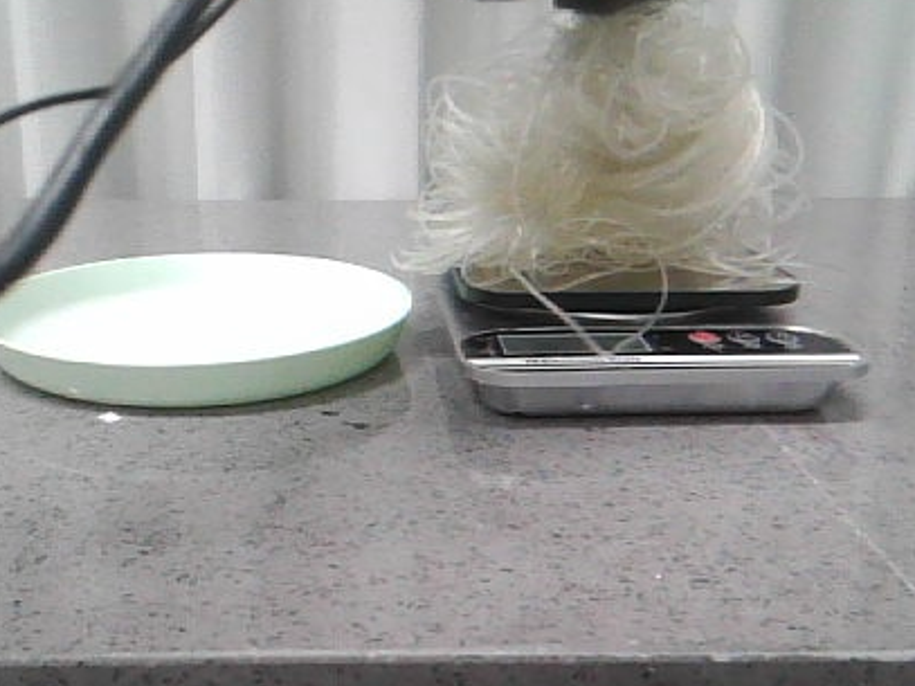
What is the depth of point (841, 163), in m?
0.899
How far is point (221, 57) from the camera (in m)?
0.807
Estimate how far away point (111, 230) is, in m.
0.874
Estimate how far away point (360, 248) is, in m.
0.870
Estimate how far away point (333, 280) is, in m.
0.540
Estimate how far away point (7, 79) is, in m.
0.901
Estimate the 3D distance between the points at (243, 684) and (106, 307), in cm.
32.3
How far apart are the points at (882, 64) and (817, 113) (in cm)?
5.8
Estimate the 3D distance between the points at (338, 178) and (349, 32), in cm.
10.6
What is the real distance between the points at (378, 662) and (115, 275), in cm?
34.4
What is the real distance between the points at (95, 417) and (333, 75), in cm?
53.8
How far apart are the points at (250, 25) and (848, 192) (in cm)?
49.4
